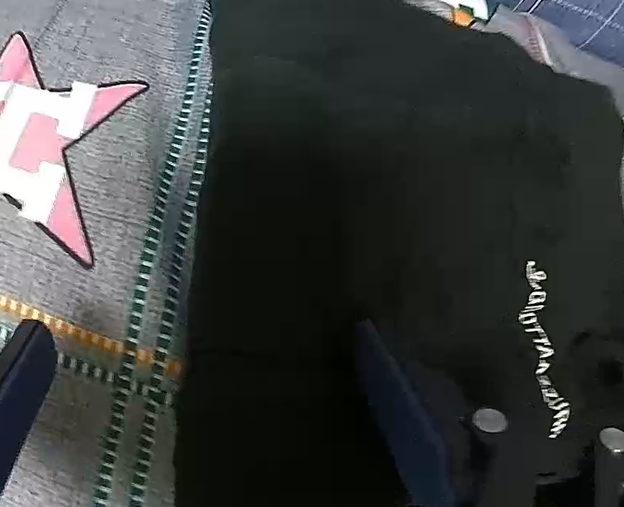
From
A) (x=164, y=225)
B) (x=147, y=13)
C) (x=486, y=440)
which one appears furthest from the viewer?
(x=147, y=13)

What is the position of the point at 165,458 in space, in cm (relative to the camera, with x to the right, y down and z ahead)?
(-4.2, 6.5, 13.3)

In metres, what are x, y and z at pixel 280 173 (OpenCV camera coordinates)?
(-0.008, -0.020, 0.120)

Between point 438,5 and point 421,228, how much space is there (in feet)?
0.701

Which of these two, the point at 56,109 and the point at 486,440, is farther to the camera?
the point at 56,109

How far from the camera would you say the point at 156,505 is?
0.420 ft

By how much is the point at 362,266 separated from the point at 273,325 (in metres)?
0.028

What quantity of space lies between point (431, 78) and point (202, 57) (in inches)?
3.99

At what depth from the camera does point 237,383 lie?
0.337 ft

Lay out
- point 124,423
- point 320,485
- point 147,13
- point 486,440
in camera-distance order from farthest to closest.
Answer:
1. point 147,13
2. point 124,423
3. point 320,485
4. point 486,440

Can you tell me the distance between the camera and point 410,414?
0.087m

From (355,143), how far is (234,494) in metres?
0.096

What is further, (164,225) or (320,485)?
(164,225)

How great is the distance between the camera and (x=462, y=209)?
0.138 metres

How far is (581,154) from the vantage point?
166mm

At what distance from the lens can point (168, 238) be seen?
156 millimetres

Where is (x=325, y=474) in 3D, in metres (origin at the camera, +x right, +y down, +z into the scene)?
(0.005, 0.052, 0.106)

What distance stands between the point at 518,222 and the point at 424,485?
0.097m

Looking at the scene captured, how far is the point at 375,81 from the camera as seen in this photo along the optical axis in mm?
139

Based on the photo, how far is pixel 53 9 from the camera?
0.177 meters

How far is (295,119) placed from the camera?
12.6 cm

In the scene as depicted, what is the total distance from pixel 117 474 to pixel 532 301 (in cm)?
13.8

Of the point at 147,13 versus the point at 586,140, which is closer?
the point at 586,140
